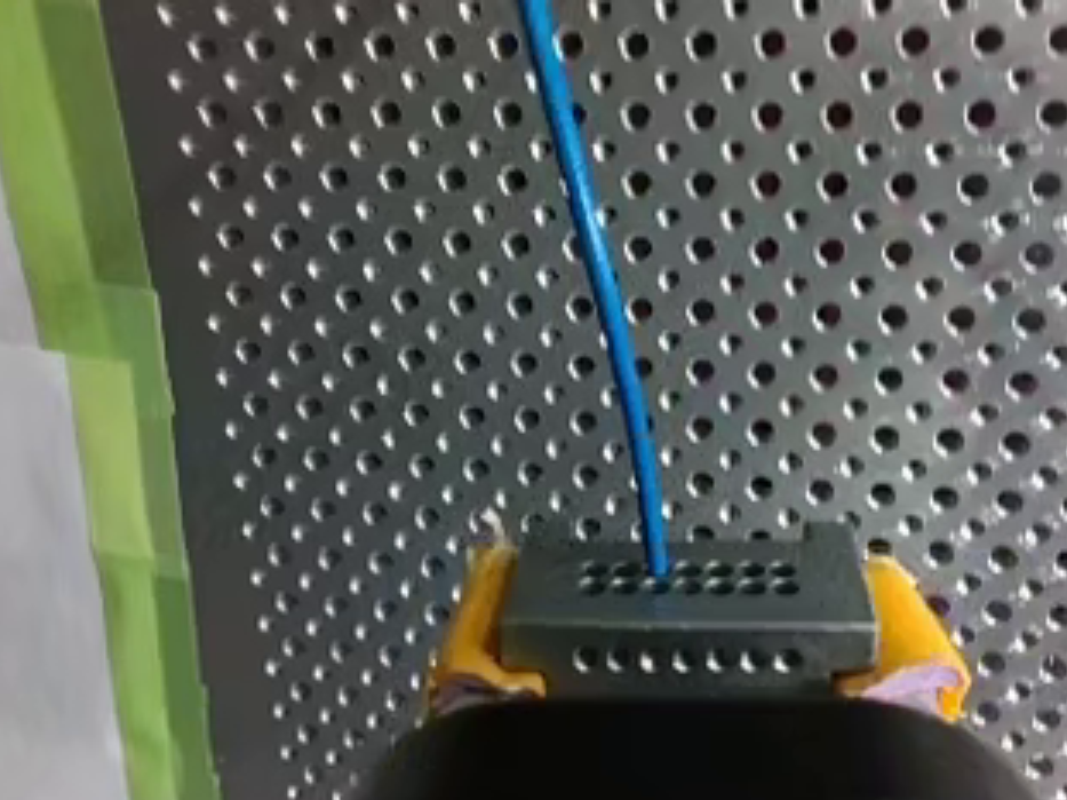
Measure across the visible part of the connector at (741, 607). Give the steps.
Actual span: about 3.9 cm
Edge pixels: (506, 607), (873, 607)
Span in the image = 873 - 506 = 367 px
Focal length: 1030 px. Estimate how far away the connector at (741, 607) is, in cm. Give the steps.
Distance = focal length * actual span / span in the image = 1030 * 3.9 / 367 = 10.9 cm
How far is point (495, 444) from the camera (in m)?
0.36
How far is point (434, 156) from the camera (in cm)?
32.7
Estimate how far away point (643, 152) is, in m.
0.32
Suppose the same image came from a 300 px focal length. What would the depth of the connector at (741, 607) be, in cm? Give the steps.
Distance = focal length * actual span / span in the image = 300 * 3.9 / 367 = 3.2 cm
